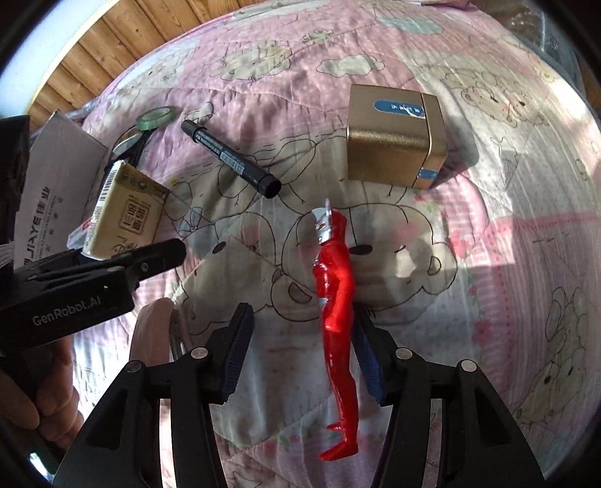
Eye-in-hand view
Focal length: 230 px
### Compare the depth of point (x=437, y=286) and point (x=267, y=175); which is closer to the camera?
point (x=437, y=286)

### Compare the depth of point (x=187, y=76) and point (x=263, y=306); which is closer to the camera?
point (x=263, y=306)

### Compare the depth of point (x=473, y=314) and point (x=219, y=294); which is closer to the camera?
point (x=473, y=314)

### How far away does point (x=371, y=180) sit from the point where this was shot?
0.133 m

